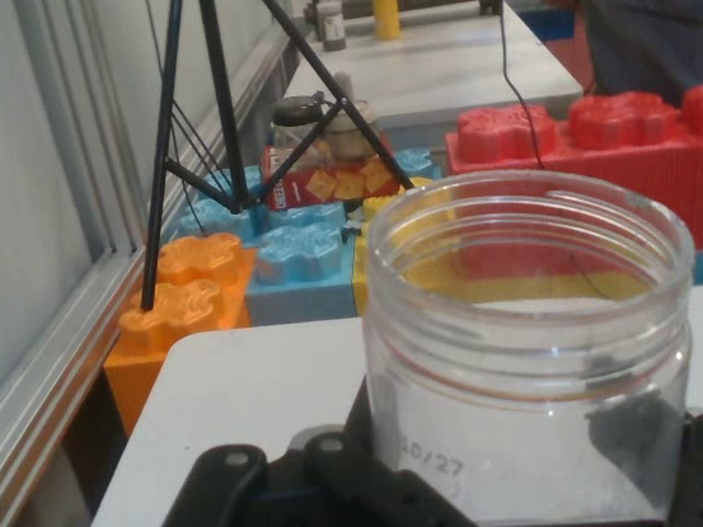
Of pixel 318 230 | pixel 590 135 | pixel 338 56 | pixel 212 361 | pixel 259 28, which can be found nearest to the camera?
pixel 212 361

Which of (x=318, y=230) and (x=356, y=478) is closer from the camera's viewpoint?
(x=356, y=478)

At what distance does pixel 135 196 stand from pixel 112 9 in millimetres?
298

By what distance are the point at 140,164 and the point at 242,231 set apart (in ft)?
0.588

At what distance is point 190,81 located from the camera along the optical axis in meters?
1.582

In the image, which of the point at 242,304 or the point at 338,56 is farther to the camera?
the point at 338,56

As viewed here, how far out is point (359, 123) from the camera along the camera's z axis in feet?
3.548

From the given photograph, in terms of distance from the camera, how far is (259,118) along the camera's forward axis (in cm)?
190.6

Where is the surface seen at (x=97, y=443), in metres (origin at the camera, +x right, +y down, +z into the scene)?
(-0.335, 0.238, 1.022)

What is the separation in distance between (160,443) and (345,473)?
0.528 m

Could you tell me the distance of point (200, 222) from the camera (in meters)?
1.127

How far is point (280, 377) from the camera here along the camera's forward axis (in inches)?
26.59

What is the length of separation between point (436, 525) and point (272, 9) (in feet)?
3.218

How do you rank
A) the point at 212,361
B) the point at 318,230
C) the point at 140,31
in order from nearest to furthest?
1. the point at 212,361
2. the point at 318,230
3. the point at 140,31

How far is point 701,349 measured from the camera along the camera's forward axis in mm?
647

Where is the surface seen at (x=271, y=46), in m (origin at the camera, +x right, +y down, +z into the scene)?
(-0.223, -0.608, 2.160)

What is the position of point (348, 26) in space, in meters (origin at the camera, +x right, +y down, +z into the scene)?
(-0.007, -0.639, 2.072)

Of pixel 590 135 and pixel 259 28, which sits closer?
pixel 590 135

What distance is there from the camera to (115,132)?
99.7 centimetres

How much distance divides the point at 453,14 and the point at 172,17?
1.291 m

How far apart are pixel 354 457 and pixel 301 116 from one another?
3.299 ft

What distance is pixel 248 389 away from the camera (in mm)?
667

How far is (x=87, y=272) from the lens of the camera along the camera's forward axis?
1026mm
